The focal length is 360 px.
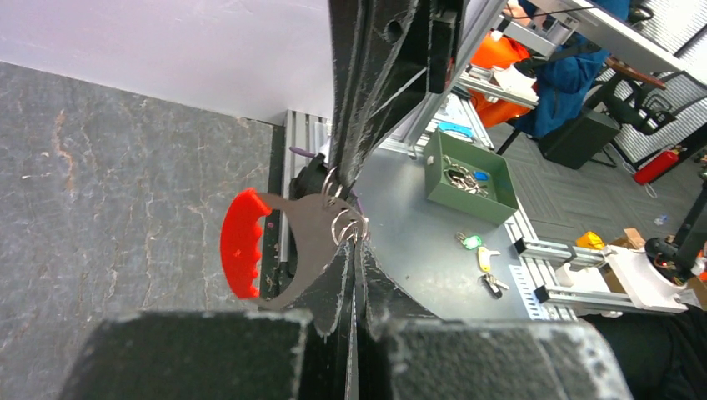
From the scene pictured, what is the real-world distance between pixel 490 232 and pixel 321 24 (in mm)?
542

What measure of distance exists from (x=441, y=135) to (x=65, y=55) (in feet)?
2.493

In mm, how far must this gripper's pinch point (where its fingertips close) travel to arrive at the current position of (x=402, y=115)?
100

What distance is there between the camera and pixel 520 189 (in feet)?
8.114

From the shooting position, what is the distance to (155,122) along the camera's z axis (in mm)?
629

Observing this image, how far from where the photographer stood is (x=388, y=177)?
0.770 metres

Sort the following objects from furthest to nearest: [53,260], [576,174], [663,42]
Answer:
[663,42]
[576,174]
[53,260]

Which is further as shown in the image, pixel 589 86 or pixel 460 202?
pixel 589 86

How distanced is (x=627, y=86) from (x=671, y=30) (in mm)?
750

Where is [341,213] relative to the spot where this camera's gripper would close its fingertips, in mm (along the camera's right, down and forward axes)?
(-8, -12, 48)

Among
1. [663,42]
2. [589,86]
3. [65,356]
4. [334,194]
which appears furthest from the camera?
[663,42]

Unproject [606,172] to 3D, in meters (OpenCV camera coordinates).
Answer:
(2.229, -0.251, 3.218)

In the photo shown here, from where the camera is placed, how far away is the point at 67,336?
1.282 feet

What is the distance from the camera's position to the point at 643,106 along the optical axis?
3219 millimetres

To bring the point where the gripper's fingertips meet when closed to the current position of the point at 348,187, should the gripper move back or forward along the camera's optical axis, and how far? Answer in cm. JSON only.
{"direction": "forward", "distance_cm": 5.3}

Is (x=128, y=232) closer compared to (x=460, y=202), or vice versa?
(x=128, y=232)

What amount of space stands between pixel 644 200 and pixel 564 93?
248.4cm

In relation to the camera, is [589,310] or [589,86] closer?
[589,310]

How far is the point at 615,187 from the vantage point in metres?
3.102

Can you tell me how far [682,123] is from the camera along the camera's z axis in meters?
3.219

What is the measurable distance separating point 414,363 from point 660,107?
4.193 meters

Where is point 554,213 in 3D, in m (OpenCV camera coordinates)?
(1.328, 0.088, 2.432)

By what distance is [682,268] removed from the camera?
75.3cm

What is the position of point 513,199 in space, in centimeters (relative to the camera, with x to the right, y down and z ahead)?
(34.3, -0.3, 80.2)

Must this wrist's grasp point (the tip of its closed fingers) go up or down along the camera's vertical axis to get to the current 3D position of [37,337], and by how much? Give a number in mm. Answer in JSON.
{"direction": "down", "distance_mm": 128}

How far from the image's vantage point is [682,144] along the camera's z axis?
127.38 inches

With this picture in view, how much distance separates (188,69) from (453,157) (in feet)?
2.018
